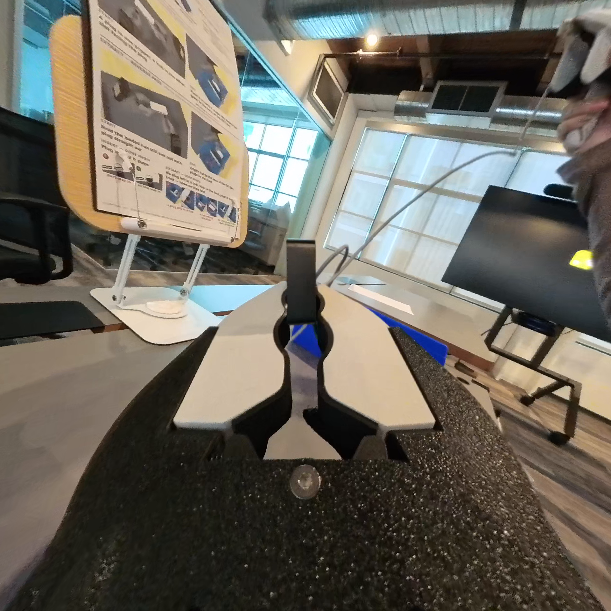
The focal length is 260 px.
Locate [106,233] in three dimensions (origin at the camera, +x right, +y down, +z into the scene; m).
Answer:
(-2.179, -0.789, 2.806)

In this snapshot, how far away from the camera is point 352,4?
2131 millimetres

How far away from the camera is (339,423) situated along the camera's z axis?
70 millimetres

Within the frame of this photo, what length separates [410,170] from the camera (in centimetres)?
401.4

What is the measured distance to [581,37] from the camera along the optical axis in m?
0.317

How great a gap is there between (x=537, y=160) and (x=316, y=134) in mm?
3068

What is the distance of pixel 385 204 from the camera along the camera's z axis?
13.901ft

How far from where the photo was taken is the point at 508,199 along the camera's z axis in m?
2.325

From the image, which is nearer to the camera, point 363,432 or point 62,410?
point 363,432

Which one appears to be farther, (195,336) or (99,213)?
(195,336)

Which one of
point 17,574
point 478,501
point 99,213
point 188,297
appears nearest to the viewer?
point 478,501

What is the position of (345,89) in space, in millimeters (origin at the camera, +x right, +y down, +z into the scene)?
(610, -3269, 3881)

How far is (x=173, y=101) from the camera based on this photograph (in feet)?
1.304

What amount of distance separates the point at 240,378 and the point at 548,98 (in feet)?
13.483

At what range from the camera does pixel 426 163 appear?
3896mm

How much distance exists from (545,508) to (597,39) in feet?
6.548

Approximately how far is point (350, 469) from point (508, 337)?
14.287 ft

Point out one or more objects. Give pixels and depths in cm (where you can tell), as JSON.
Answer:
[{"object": "thin grey cable", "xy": [412, 200]}, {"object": "grey table", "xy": [66, 380], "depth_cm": 27.9}, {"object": "flat black hub", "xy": [300, 264], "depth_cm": 9.5}, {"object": "blue bin", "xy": [430, 346]}, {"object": "white stand", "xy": [158, 311], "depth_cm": 47.3}]
